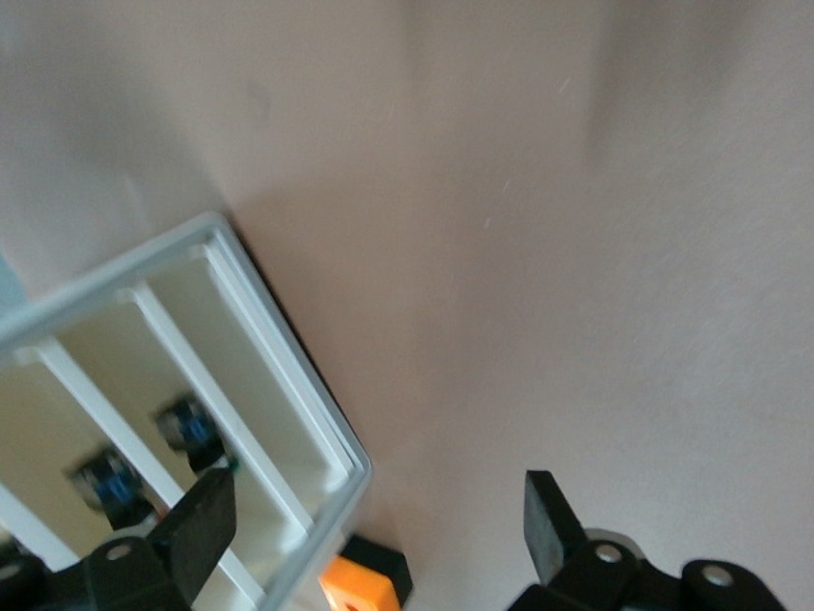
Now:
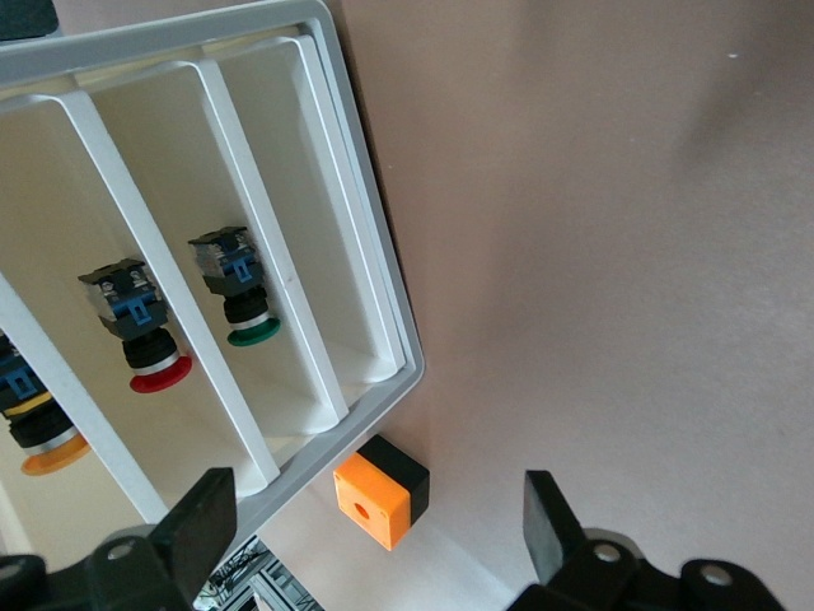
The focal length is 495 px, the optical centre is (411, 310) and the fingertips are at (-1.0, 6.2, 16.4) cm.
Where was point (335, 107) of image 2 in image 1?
[243, 286]
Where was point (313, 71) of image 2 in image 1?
[222, 265]
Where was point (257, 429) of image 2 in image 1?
[237, 560]
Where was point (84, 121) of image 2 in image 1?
[53, 356]
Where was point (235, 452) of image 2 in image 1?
[222, 585]
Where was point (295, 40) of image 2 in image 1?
[204, 248]
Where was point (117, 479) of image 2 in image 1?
out of view
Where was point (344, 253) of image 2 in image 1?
[279, 391]
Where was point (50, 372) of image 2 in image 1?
[55, 558]
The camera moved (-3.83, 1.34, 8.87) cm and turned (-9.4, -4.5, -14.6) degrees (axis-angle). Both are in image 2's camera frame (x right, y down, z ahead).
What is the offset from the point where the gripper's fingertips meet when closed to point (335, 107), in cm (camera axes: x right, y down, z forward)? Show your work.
Match in image 1: (243, 286)
Lens distortion: small
Without the rotation = (243, 286) rotated by (9.4, 4.5, 14.6) degrees = (303, 168)
Parallax in y = 168 - 107 = 61 px
Pixels from centre = 168 - 310 = -142 px
Depth = (focal length × move down - pixels from centre × move ahead) / parallax = (495 × 1.34 - (-142) × 8.87) / 61 = (663.3 - (-1259.54)) / 61 = 1922.84 / 61 = 31.5 cm
Right of the camera = (x - centre x) × depth / focal length = (335 - 411) × 31.5 / 495 = -4.8 cm
Down from the camera = (y - centre y) × depth / focal length = (107 - 310) × 31.5 / 495 = -12.9 cm
Offset = (right, down, depth) - fingertips = (-4.8, -12.9, 31.5) - (-1.0, 6.2, 16.4) = (-3.8, -19.1, 15.1) cm
Between the fingers? no
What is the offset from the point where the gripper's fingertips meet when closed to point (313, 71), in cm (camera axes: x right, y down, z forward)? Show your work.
Match in image 1: (222, 265)
Lens distortion: small
Without the rotation = (222, 265) rotated by (9.4, 4.5, 14.6) degrees = (287, 142)
Parallax in y = 142 - 71 = 71 px
Pixels from centre = 142 - 310 = -168 px
Depth = (focal length × move down - pixels from centre × move ahead) / parallax = (495 × 1.34 - (-168) × 8.87) / 71 = (663.3 - (-1490.16)) / 71 = 2153.46 / 71 = 30.3 cm
Right of the camera ≈ -6.0 cm
Down from the camera ≈ -14.8 cm
Offset = (right, down, depth) - fingertips = (-6.0, -14.8, 30.3) - (-1.0, 6.2, 16.4) = (-5.0, -21.0, 13.9) cm
Between the fingers? no
